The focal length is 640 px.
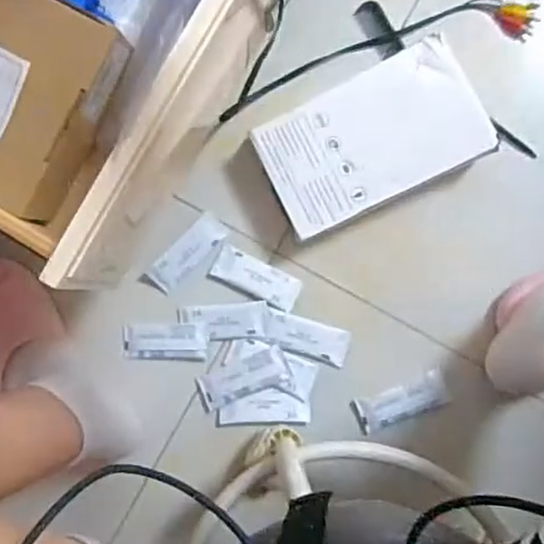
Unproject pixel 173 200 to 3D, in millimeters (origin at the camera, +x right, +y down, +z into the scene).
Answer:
(-104, -75, 654)

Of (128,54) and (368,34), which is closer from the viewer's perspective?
(128,54)

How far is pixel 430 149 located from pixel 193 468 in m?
0.392

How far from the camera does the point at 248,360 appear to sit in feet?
2.161

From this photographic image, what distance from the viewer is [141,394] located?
0.658m

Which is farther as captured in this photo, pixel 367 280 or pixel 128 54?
pixel 367 280

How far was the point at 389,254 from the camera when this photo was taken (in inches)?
26.70

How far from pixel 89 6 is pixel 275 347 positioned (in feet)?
1.198

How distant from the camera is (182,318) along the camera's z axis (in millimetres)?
663

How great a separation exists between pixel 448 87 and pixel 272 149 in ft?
0.579

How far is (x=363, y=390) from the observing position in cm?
66.7

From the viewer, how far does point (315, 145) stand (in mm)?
626

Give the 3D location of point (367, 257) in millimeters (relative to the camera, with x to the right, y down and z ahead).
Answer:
(94, -16, 679)

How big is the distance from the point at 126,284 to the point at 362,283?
0.245 metres

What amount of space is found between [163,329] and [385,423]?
0.793ft

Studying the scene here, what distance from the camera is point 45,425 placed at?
1.611 feet

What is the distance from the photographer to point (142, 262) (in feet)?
2.157

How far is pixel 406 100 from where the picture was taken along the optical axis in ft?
2.074

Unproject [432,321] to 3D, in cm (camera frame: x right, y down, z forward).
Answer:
(15.6, 4.8, 67.2)

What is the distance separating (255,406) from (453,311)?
8.63 inches
